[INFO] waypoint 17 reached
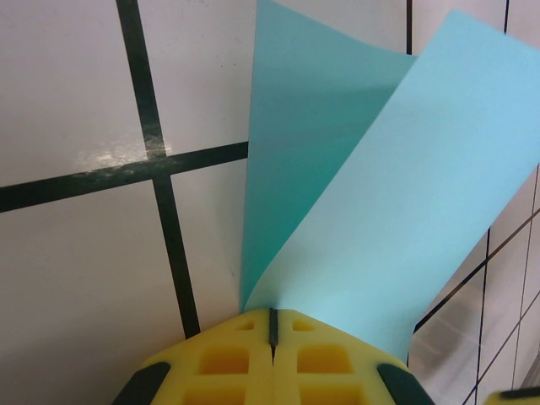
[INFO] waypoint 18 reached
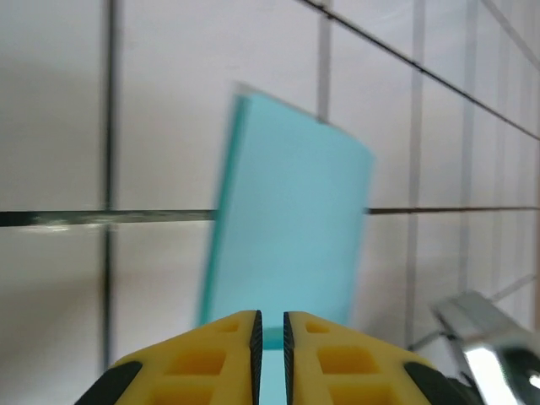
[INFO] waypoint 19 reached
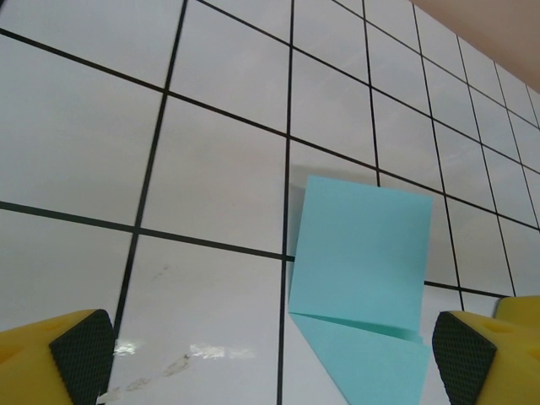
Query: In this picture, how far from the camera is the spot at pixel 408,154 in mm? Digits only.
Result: 348
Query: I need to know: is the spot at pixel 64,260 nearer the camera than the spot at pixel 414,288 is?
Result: yes
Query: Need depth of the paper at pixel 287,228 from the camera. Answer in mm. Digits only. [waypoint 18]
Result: 153
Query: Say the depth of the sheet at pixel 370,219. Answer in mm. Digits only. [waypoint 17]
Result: 110
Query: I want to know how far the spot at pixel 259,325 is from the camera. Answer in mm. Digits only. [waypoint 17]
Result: 81
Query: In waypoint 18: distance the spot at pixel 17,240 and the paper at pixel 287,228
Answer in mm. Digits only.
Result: 100
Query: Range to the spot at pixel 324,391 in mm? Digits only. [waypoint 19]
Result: 218
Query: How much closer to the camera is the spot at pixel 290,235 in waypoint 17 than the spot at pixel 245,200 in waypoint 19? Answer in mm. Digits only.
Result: 139
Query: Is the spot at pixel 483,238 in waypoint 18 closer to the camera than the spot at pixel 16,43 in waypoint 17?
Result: no
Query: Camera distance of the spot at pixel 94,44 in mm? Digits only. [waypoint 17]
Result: 58
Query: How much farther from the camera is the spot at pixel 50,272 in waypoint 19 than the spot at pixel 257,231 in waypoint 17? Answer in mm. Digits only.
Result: 77
